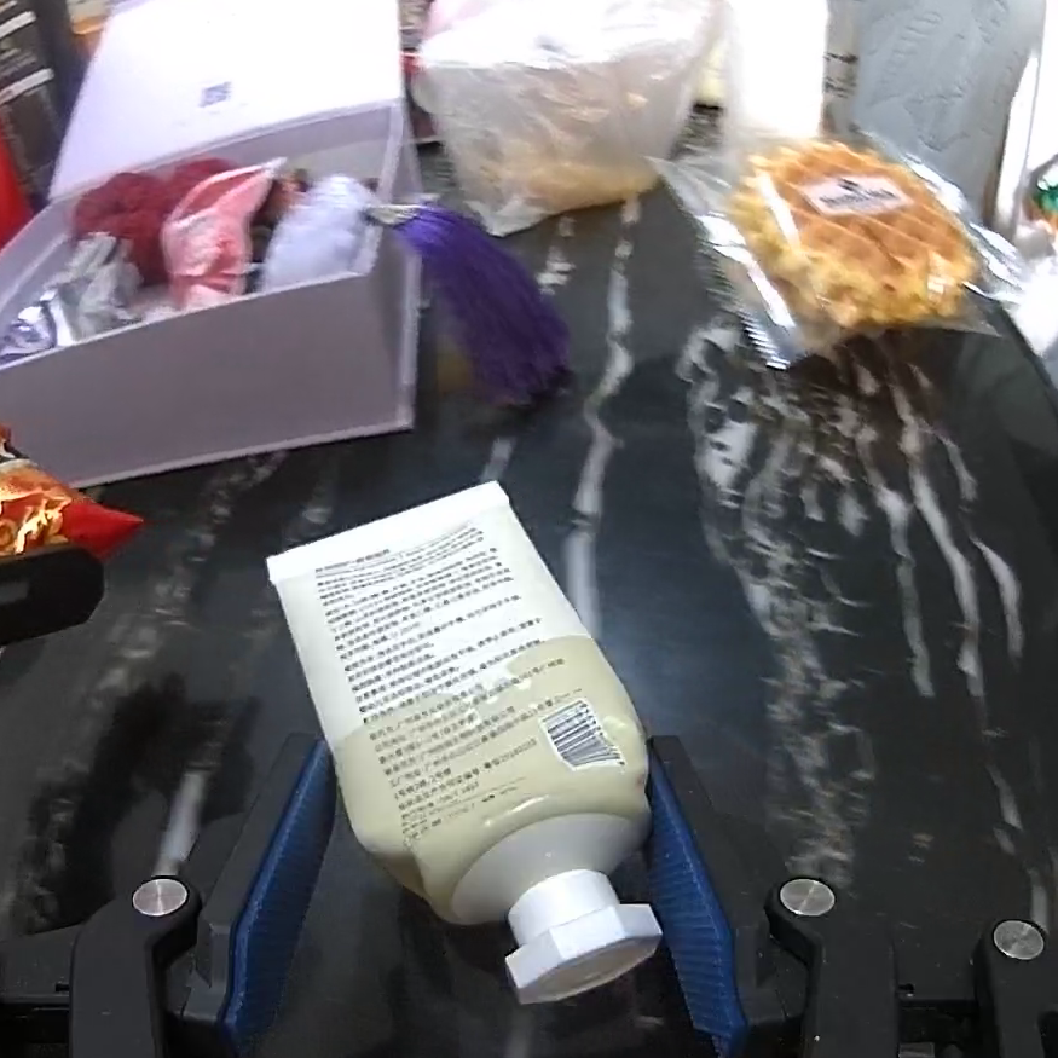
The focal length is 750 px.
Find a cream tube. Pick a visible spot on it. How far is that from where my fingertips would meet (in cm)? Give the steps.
Where the fingertips would meet: at (489, 760), depth ≈ 12.9 cm
Cream tube: at (489, 746), depth ≈ 10.9 cm
Ahead = object depth - fingertip depth = 10.9 - 12.9 = -2.0 cm
Right of the fingertips ≈ 0.0 cm
Down from the fingertips ≈ -0.8 cm
Distance = √(ahead² + right² + down²) = √((-2.0)² + 0.0² + (-0.8)²) = 2.2 cm
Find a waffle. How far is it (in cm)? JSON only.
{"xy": [845, 229], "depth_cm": 21.3}
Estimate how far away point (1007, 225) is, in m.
1.405
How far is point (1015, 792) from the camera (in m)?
0.133
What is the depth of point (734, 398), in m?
0.235
